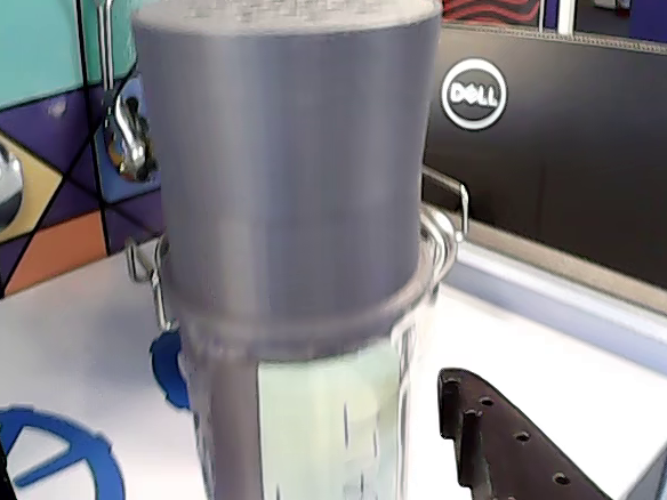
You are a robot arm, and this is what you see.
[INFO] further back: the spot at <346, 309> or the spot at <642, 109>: The spot at <642, 109>
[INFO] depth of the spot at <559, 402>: 22.7 cm
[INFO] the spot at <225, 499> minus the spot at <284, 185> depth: 2.9 cm
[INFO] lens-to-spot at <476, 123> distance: 61.2 cm
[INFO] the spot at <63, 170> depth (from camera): 30.1 cm
